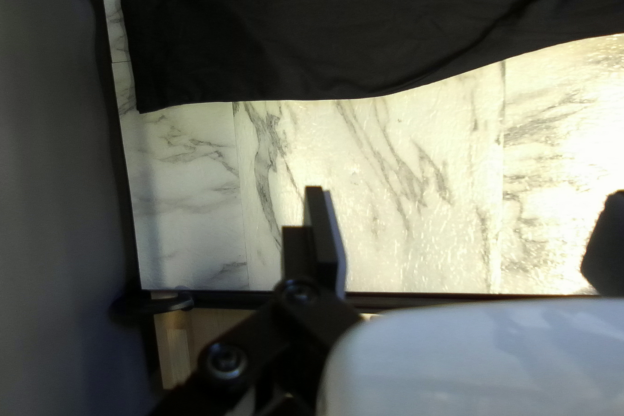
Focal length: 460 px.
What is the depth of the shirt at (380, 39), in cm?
51.3
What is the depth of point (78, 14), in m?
0.567
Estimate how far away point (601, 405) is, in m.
0.061
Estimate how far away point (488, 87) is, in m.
0.500
